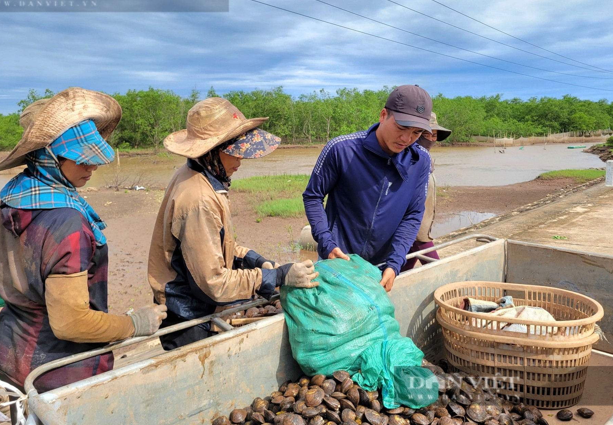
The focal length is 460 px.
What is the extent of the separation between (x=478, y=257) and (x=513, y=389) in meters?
1.13

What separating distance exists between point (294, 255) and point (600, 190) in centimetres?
1206

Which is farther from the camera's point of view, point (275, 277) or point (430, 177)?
point (430, 177)

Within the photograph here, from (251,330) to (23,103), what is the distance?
4748cm

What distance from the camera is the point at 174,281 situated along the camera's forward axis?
2.26m

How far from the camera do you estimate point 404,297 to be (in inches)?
111

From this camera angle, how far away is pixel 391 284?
2.61m

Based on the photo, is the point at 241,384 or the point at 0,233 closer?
the point at 0,233

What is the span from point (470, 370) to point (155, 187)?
17.0 m

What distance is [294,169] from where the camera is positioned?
25.8 meters

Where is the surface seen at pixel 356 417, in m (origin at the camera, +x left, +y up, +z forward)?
(-0.22, -0.91, 2.02)

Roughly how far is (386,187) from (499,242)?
128 centimetres

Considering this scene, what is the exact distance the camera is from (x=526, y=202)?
15.7m

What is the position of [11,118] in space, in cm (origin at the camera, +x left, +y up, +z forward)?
(3350, 1063, 5203)

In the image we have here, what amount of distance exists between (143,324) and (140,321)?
17 millimetres

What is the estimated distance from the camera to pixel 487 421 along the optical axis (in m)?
2.15

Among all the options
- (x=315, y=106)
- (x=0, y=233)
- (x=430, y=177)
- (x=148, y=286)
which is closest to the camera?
(x=0, y=233)

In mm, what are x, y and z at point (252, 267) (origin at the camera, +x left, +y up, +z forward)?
(316, -322, 2672)

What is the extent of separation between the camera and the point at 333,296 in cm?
224

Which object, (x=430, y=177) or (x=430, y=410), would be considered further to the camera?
(x=430, y=177)

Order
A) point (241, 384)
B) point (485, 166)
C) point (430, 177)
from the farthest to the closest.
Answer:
point (485, 166), point (430, 177), point (241, 384)

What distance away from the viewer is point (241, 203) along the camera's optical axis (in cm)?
1445

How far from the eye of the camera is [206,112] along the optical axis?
218cm
